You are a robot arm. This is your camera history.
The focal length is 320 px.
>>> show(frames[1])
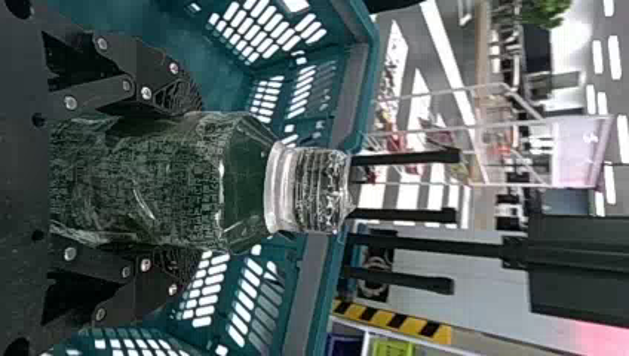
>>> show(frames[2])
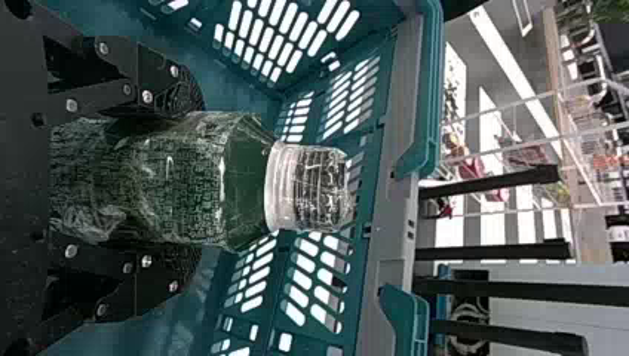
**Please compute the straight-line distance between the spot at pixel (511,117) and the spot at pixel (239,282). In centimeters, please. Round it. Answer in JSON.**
{"estimate_cm": 425}

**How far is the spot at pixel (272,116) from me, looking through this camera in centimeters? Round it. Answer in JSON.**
{"estimate_cm": 45}

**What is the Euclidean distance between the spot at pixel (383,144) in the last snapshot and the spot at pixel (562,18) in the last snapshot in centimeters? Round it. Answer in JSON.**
{"estimate_cm": 801}

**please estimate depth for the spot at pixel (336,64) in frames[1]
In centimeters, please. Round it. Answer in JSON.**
{"estimate_cm": 45}

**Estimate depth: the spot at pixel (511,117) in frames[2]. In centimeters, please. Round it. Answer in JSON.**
{"estimate_cm": 379}

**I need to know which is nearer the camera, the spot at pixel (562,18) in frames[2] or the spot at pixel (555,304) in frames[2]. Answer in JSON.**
{"estimate": "spot at pixel (555,304) in frames[2]"}

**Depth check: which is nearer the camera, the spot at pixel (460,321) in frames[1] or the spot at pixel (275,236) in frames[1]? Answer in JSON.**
{"estimate": "spot at pixel (275,236) in frames[1]"}

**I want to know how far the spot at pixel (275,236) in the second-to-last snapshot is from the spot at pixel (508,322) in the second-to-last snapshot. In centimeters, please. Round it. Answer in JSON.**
{"estimate_cm": 174}

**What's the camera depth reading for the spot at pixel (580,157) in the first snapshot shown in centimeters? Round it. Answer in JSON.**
{"estimate_cm": 159}

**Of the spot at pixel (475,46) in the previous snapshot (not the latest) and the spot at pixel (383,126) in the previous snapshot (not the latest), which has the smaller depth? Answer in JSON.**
{"estimate": "spot at pixel (383,126) in the previous snapshot (not the latest)"}

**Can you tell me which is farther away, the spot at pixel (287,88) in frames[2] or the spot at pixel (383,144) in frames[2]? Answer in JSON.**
{"estimate": "spot at pixel (287,88) in frames[2]"}

